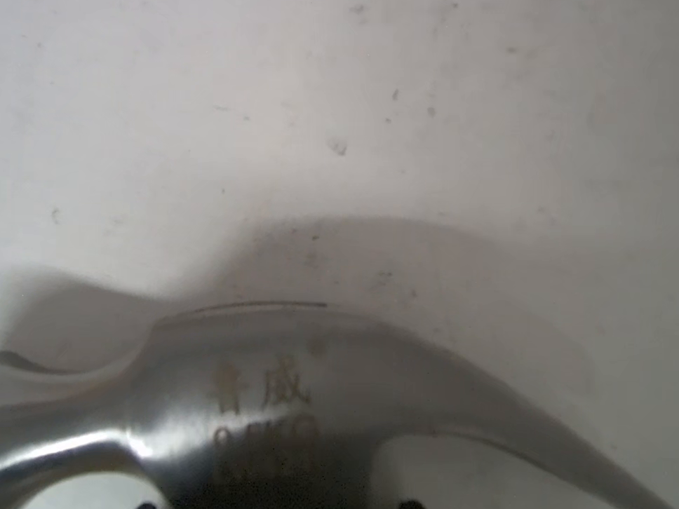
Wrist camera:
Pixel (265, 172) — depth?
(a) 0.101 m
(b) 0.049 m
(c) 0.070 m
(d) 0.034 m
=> a
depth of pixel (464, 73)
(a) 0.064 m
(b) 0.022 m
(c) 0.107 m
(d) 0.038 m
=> c
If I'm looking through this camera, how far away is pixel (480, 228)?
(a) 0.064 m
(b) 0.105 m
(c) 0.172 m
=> b
